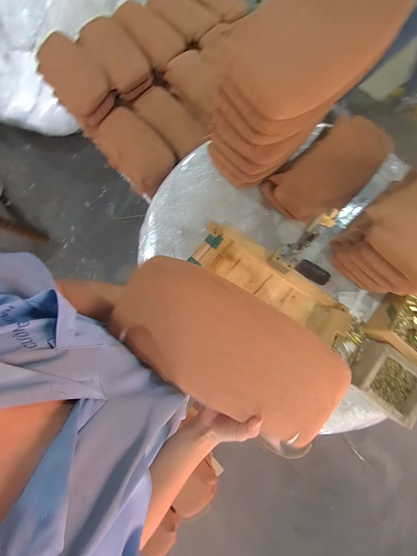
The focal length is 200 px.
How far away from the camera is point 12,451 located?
0.15 meters

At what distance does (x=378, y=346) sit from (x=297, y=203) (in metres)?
0.54

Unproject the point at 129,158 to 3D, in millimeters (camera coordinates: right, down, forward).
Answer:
(-491, -742, 1263)

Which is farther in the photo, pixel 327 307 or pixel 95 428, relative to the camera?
pixel 327 307

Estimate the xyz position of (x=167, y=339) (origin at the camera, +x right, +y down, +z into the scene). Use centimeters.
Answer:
(-7.0, 10.4, 34.4)

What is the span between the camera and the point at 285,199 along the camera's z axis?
26.89 inches

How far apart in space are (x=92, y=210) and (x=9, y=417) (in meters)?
1.95

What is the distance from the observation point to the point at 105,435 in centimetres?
20.4

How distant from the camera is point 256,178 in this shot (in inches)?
27.09

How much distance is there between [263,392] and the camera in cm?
34.7

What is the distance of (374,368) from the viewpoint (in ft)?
2.03

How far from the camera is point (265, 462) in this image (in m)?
1.43

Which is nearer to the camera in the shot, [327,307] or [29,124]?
[327,307]

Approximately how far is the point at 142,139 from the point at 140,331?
4.024ft

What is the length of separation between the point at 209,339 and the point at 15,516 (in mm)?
247

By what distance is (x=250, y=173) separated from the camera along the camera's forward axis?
635 mm

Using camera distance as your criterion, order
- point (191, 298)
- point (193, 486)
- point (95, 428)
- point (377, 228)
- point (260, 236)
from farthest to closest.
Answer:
point (193, 486)
point (260, 236)
point (377, 228)
point (191, 298)
point (95, 428)

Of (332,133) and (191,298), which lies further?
(332,133)

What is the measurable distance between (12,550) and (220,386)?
10.31 inches

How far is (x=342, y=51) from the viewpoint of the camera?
1.408 feet

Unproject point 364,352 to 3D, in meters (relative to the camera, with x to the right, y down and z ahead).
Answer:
(0.518, 0.246, 0.674)

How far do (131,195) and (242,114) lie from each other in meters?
1.52

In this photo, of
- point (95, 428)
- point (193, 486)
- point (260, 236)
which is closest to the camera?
point (95, 428)
